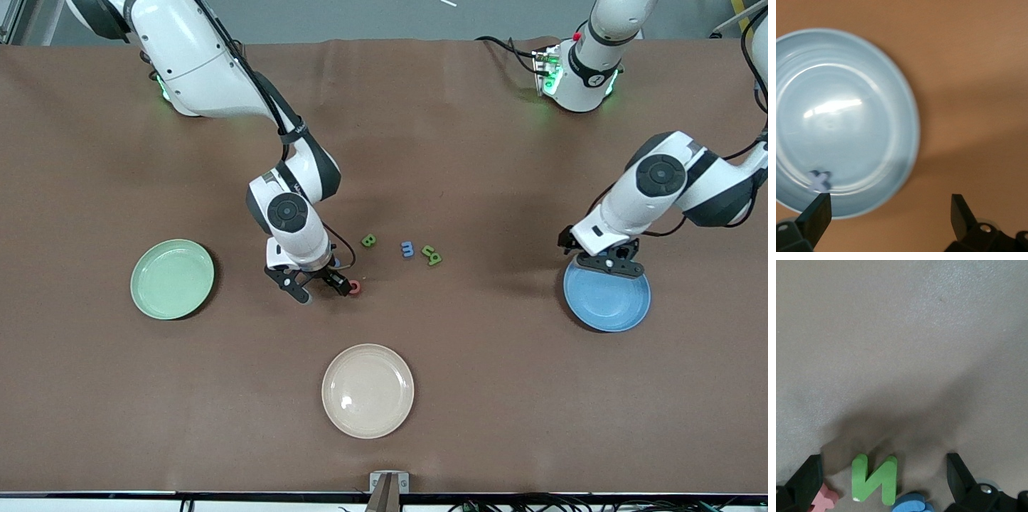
**Question:** does the gripper need to shift left to line up with the pink letter at pixel column 825, row 498
Yes or no?
**Answer:** Yes

